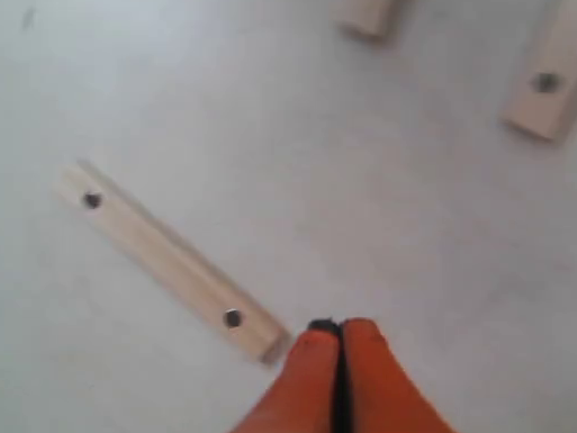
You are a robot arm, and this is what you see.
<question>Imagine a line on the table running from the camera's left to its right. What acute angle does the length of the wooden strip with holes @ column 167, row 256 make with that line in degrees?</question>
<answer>approx. 37 deg</answer>
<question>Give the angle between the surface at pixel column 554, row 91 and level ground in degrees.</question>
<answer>approx. 23 deg</answer>
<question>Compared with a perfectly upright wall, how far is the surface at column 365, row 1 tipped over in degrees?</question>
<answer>approx. 90 deg</answer>
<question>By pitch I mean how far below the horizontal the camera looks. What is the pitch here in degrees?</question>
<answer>approx. 75 deg</answer>
